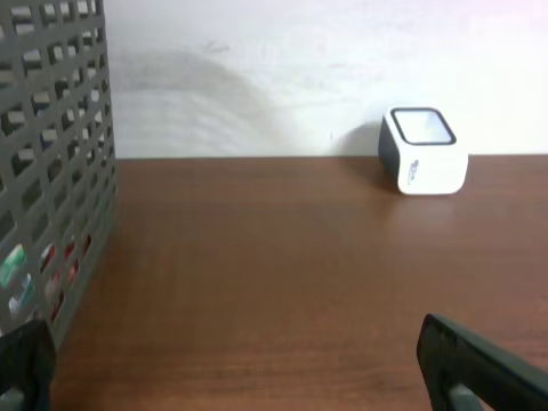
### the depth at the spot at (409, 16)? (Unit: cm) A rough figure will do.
about 55 cm

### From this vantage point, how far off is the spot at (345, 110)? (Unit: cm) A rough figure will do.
about 61 cm

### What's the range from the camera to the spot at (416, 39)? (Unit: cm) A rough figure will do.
about 57 cm

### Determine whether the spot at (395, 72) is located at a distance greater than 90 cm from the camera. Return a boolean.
false

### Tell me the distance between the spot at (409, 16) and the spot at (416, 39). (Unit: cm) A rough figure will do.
about 3 cm

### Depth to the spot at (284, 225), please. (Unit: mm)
about 452 mm

